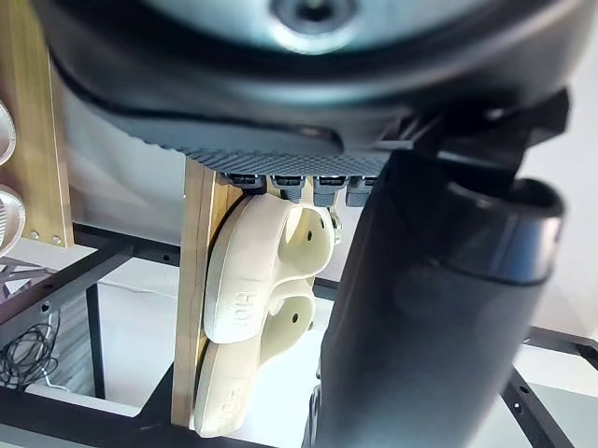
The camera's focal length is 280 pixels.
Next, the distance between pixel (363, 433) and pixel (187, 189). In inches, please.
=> Approximately 4.2 inches.
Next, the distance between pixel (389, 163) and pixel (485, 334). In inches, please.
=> Approximately 1.5 inches.
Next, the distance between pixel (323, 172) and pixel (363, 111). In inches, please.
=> Approximately 1.3 inches.
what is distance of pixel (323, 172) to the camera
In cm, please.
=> Approximately 8.4 centimetres.
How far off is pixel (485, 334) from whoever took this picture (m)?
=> Approximately 0.047 metres.
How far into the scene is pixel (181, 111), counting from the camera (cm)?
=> Approximately 5.5 centimetres.
